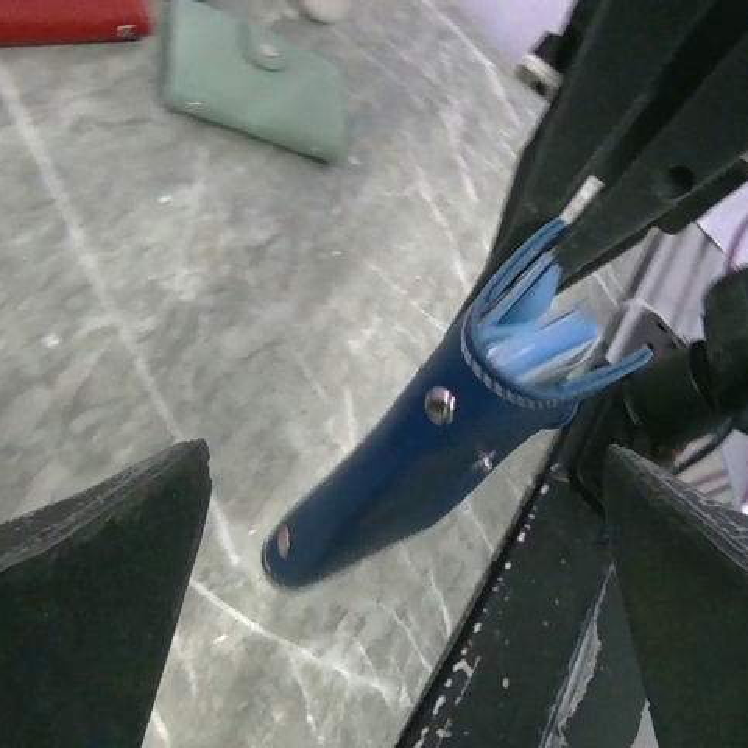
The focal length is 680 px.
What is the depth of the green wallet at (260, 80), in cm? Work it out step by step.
Physical span ≈ 11.0 cm
Opposite edges: (161, 47), (348, 111)
Apparent span = √((348 - 161)² + (111 - 47)²) = 198 px
Distance = focal length · physical span / apparent span = 680 · 11.0 / 198 = 37.8 cm
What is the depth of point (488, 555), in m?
0.361
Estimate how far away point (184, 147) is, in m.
0.360
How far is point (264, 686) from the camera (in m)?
0.269
